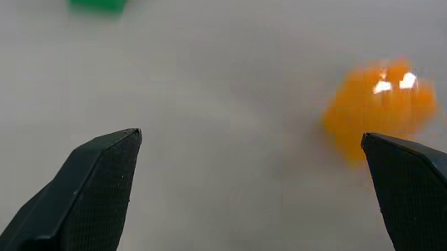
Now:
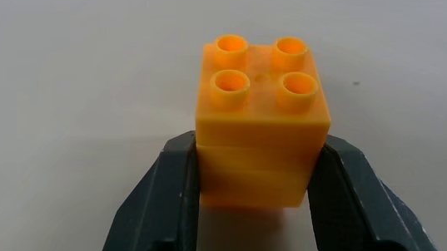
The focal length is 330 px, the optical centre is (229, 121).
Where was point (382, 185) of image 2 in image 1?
on the gripper
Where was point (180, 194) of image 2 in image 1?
on the gripper
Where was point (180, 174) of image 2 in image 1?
on the gripper
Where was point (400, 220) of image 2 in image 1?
on the gripper
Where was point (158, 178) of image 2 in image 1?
on the gripper
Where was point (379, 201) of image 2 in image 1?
on the gripper
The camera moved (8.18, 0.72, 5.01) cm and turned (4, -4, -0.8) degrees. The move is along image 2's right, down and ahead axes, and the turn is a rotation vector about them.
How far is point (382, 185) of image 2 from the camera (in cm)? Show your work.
Same point in image 1: it moves with the camera, so can't triangulate
Depth by eye ≈ 6.7 cm
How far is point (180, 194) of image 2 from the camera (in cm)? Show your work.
Same point in image 1: it moves with the camera, so can't triangulate
Depth by eye ≈ 6.6 cm
